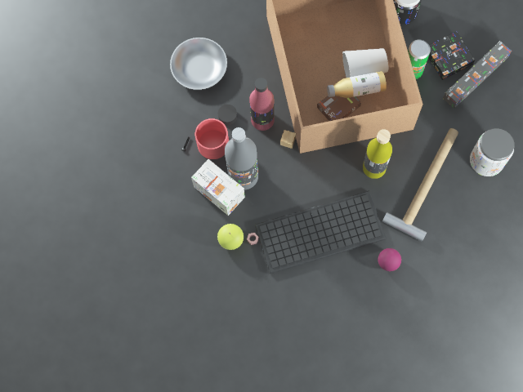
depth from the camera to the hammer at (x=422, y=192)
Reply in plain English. The camera is 2.4 metres from the hammer at (x=422, y=192).
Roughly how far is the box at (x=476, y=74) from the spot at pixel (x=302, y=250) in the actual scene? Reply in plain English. Looks like 0.6 metres.
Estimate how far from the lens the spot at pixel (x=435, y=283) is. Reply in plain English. Depth: 2.3 metres.
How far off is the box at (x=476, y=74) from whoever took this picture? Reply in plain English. 2.4 metres or so.
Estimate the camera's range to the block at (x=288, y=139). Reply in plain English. It's roughly 2.4 metres from the lens.
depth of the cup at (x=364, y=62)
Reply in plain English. 2.4 metres from the camera.
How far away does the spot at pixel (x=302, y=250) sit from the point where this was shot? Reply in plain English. Maybe 2.3 metres.
